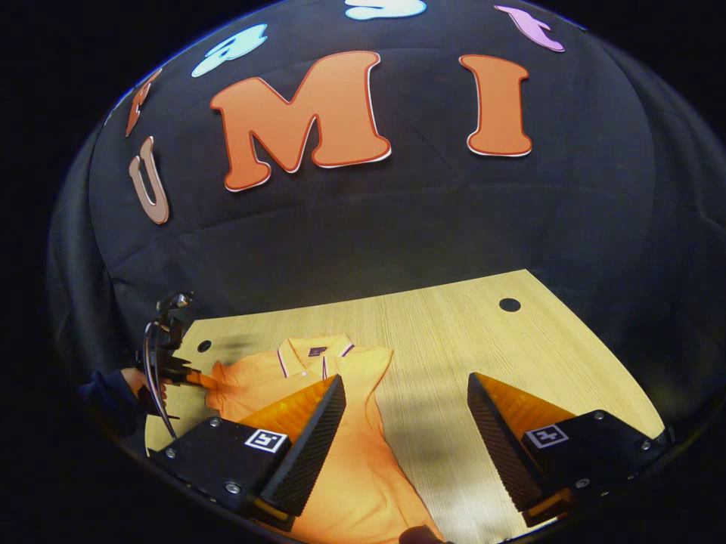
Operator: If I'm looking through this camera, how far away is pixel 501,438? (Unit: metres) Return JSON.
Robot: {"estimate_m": 0.067}
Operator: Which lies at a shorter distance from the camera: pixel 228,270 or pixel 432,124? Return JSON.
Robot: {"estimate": "pixel 432,124"}
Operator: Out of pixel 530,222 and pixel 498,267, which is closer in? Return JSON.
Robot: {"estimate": "pixel 530,222"}
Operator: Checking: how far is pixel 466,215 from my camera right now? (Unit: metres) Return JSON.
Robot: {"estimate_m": 0.483}
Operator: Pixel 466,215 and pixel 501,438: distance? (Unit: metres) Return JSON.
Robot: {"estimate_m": 0.501}
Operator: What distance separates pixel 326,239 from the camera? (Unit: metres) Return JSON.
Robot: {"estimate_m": 0.520}
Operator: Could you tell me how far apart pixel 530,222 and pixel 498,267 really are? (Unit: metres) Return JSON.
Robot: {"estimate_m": 0.164}
